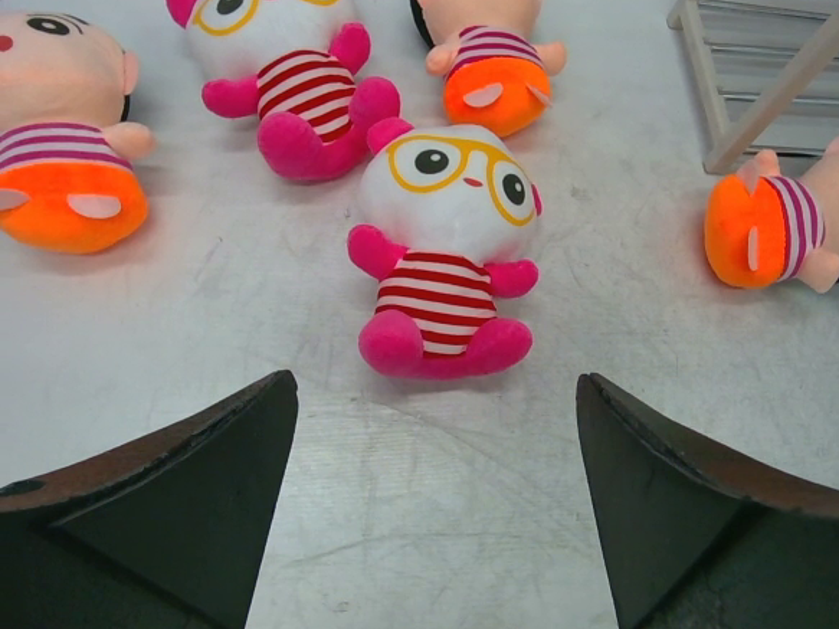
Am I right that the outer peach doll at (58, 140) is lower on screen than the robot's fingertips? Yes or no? No.
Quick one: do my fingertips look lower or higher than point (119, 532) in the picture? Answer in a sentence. The fingertips are higher in the picture.
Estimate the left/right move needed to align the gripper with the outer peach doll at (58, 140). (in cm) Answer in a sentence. The lateral move that lines the hand up with the outer peach doll at (58, 140) is 25.2 cm to the left.
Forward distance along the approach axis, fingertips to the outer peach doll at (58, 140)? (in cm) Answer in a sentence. Depth-wise, along the approach, the outer peach doll at (58, 140) lies in front of the fingers by 22.8 cm.
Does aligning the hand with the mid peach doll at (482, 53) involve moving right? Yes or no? yes
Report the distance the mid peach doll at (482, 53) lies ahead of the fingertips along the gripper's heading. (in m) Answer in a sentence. For the fingertips to be even with the mid peach doll at (482, 53), the arm must advance 0.344 m.
